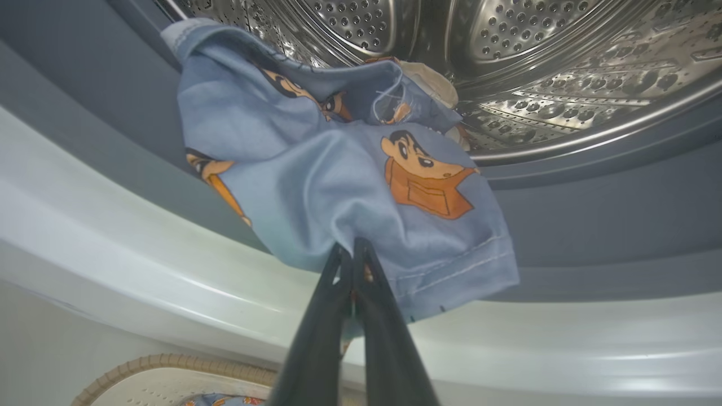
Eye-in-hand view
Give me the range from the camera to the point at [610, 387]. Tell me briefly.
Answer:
0.117 meters.
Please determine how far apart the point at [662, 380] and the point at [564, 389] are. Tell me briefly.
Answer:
Around 0.038 meters, point to point.
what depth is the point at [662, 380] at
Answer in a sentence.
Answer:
That's 0.108 meters.
